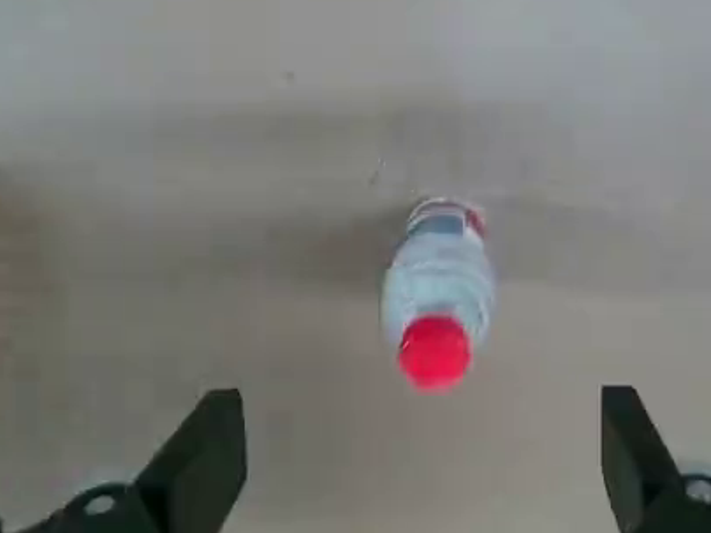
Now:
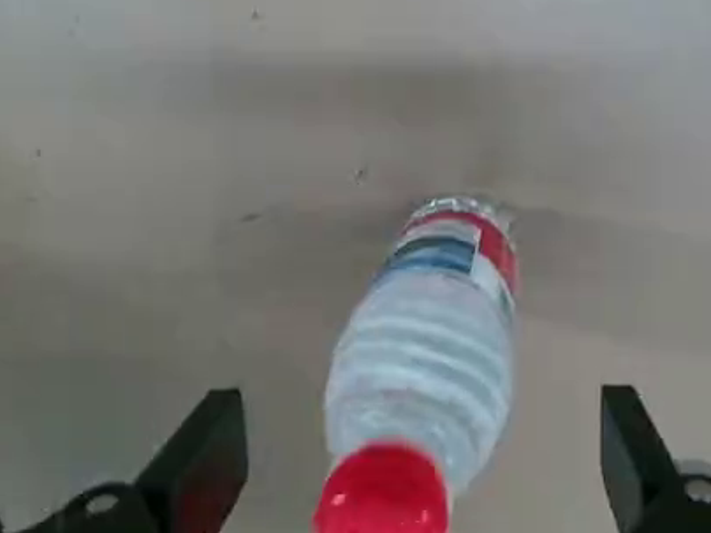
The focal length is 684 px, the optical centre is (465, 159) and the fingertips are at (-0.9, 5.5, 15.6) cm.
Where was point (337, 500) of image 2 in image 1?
[406, 344]
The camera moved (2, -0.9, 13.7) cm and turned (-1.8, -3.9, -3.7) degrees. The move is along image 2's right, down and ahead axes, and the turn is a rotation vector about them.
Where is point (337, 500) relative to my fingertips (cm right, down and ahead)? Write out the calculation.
In image 1: (406, 344)
Lens distortion: small
With the camera's turn undone = (406, 344) rotated by (1.8, 3.9, 3.7) degrees = (442, 318)
Parallax in y = 318 − 500 = -182 px
Pixels from centre = 318 − 159 = 159 px
Depth = (focal length × move down − pixels from centre × move ahead) ÷ parallax = (684 × (-0.9) − 159 × 13.7) ÷ (-182) = (-615.6 − 2178.3) ÷ (-182) = -2793.9 ÷ (-182) = 15.4 cm
Right of the camera = (x − centre x) × depth ÷ focal length = (337 − 465) × 15.4 ÷ 684 = -2.9 cm
Down from the camera = (y − centre y) × depth ÷ focal length = (500 − 159) × 15.4 ÷ 684 = 7.7 cm
From the fingertips = (right, down, depth) − fingertips = (-2.9, 7.7, 15.4) − (-0.9, 5.5, 15.6) = (-2.0, 2.2, -0.2) cm
Between the fingers? no
